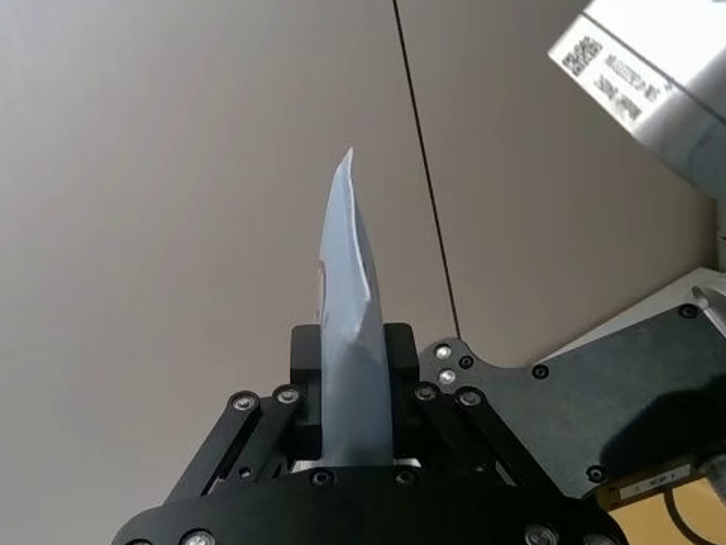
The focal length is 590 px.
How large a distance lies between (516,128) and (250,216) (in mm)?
294

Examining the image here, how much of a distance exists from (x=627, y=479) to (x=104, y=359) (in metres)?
0.41

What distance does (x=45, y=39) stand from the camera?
381mm

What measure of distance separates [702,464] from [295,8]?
420 millimetres

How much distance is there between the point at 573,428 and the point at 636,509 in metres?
0.45

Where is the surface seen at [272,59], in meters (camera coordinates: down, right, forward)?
(-0.169, -0.071, 0.463)

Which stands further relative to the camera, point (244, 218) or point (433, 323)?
point (433, 323)

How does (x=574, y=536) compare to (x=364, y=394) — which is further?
(x=364, y=394)

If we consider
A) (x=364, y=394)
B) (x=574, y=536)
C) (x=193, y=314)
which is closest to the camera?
(x=574, y=536)

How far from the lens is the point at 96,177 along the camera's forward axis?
1.383 feet

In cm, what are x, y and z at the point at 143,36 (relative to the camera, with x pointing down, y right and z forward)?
(-16.8, -15.6, 41.1)

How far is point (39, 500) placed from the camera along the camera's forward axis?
46.2 cm

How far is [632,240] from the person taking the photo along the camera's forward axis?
77.6cm

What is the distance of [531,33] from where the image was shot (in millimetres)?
582

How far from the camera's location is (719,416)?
0.16 metres

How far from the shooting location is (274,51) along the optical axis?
0.46 meters

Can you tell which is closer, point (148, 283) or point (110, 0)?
point (110, 0)

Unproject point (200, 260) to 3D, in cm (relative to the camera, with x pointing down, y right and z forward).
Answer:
(-1.0, -13.4, 48.1)

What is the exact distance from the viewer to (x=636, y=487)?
164 millimetres

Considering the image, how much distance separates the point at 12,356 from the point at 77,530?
0.570 feet

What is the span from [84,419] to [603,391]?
0.42 m

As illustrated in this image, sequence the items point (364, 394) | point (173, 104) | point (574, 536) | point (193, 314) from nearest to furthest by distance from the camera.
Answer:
point (574, 536)
point (364, 394)
point (173, 104)
point (193, 314)

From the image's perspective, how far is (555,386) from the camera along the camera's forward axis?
0.588 ft
